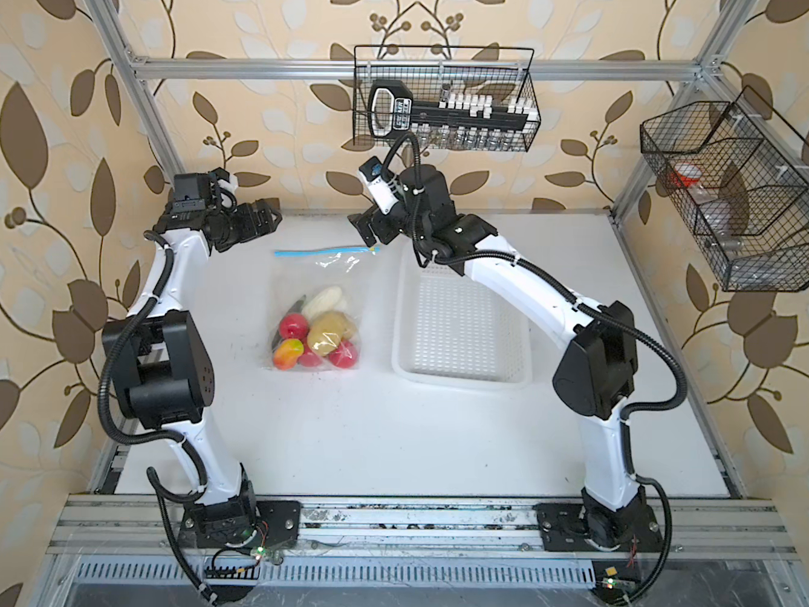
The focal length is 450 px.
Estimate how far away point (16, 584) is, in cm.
67.1
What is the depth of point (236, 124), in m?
1.059
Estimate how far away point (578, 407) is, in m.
0.551
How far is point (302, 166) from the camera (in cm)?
114.0
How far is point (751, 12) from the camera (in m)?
0.826
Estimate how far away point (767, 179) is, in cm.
74.9
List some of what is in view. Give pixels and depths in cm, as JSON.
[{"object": "black white tool in basket", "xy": [393, 111], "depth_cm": 84.9}, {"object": "red capped bottle in basket", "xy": [684, 174], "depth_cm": 82.3}]
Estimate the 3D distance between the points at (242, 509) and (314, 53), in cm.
84.1
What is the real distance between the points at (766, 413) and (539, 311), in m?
0.588
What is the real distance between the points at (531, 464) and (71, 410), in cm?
83.5
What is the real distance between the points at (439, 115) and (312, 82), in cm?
31.1
